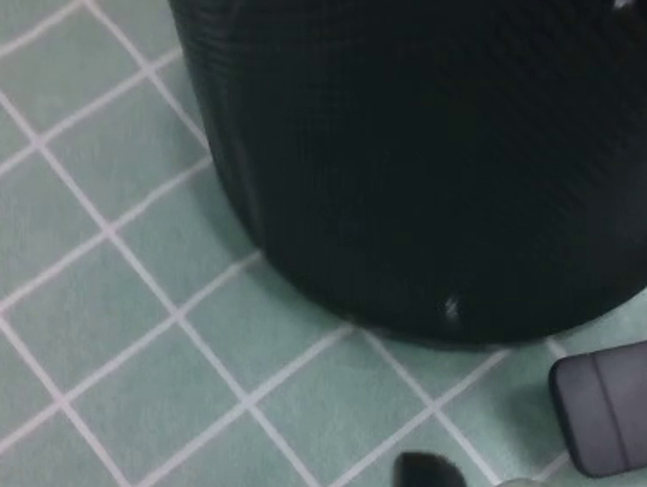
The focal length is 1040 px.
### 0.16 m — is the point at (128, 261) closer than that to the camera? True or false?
false

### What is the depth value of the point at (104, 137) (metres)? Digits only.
0.384

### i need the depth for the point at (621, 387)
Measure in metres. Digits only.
0.335

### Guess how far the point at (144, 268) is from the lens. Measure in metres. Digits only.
0.367

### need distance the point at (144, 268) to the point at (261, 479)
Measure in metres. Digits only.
0.085

